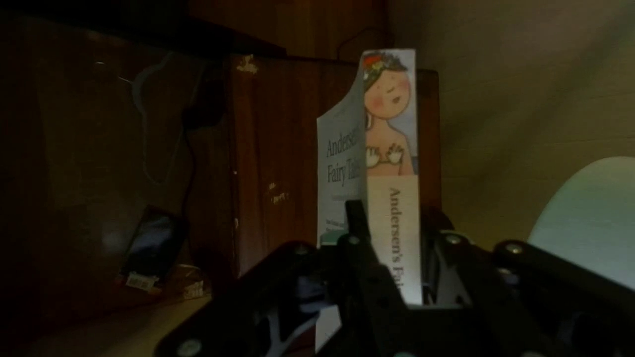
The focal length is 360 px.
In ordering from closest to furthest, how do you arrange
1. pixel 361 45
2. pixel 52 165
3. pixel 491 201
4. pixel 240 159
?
pixel 240 159, pixel 52 165, pixel 491 201, pixel 361 45

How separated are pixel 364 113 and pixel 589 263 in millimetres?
241

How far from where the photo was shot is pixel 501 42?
867 mm

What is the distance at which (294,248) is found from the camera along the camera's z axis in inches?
4.70

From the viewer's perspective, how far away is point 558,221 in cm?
30.2

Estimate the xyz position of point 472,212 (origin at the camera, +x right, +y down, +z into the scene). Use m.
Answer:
(0.412, 0.088, 0.987)

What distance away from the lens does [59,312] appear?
0.80 meters

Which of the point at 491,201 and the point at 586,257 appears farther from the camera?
the point at 491,201

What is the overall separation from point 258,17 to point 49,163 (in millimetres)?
628

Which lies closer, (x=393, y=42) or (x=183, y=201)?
(x=183, y=201)

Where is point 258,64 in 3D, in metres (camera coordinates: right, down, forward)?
(-0.081, -0.154, 0.482)

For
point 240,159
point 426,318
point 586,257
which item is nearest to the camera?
point 426,318

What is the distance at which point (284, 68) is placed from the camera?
0.50 m

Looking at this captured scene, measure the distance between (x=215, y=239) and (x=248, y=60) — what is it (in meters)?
0.59

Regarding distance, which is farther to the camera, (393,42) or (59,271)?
(393,42)

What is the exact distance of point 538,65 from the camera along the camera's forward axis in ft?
2.61

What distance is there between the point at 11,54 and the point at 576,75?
45.59 inches

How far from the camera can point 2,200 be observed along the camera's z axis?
755mm

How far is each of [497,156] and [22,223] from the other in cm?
108.8

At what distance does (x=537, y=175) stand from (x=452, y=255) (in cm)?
83.3

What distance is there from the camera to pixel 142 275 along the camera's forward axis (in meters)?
0.86

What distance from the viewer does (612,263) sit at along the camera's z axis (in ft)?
0.87

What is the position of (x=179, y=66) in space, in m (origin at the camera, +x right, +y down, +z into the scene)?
(-0.350, -0.286, 0.908)
